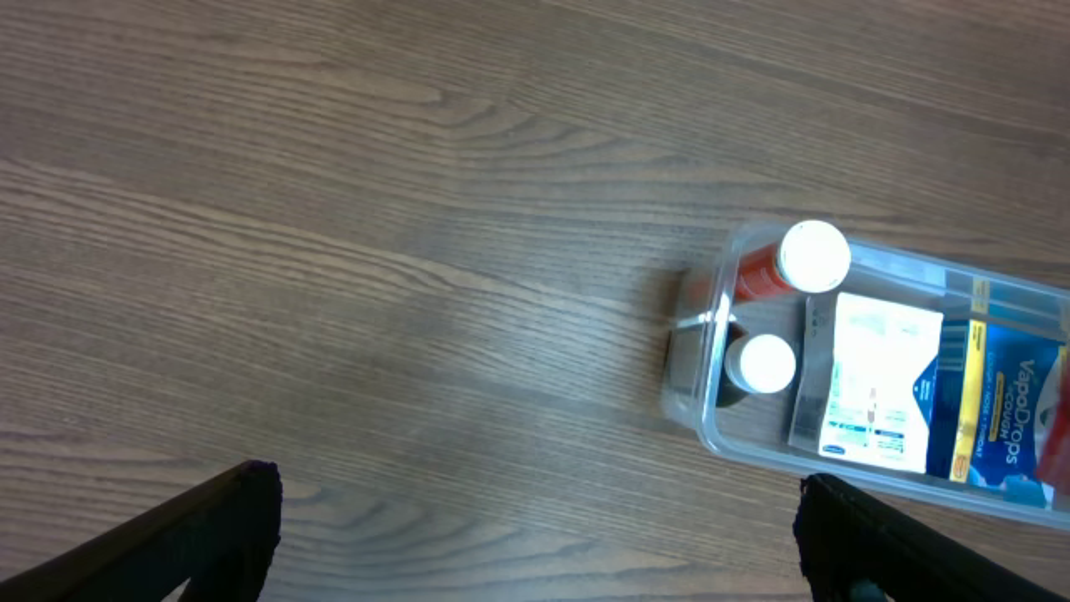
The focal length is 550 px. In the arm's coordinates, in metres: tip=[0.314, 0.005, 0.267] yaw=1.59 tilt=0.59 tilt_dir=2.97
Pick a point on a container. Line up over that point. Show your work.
Container: at (744, 428)
Going straight down, the gripper lands at: (484, 402)
Gap right in the picture: about 0.185 m
Gap up in the picture: about -0.019 m
Picture right, in the arm's axes = (cos(yaw), sin(yaw)) = (cos(1.59), sin(1.59)) = (-0.019, 1.000)
Picture up, in the arm's axes = (-sin(yaw), cos(yaw)) = (-1.000, -0.019)
Move = gap right * picture right + gap up * picture up = 0.185 * (-0.019, 1.000) + (-0.019) * (-1.000, -0.019) = (0.015, 0.185) m
Target = tip + move = (0.314, 0.005) + (0.015, 0.185) = (0.329, 0.190) m
Length of the move = sqrt(0.015^2 + 0.185^2) = 0.186 m
Lined up already (within 0.02 m)? 0.186 >= 0.02, so no
